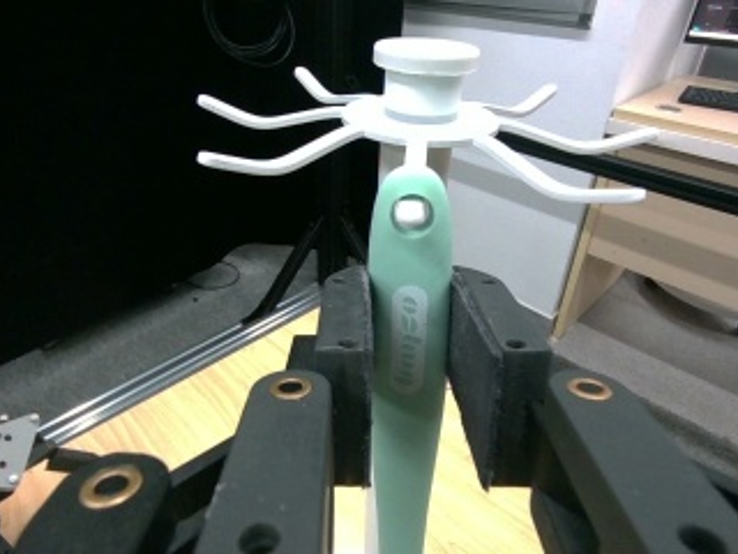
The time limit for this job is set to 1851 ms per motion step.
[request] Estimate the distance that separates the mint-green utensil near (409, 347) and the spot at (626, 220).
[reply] About 144 cm apart.
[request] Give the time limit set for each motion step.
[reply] 1851 ms
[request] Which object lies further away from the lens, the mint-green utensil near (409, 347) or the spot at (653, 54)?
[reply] The spot at (653, 54) is more distant.
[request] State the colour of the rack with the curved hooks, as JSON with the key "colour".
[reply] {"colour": "white"}
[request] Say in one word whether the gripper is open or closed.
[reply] Closed
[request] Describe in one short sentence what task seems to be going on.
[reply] A utensil is being hung on or taken off a hooked rack.
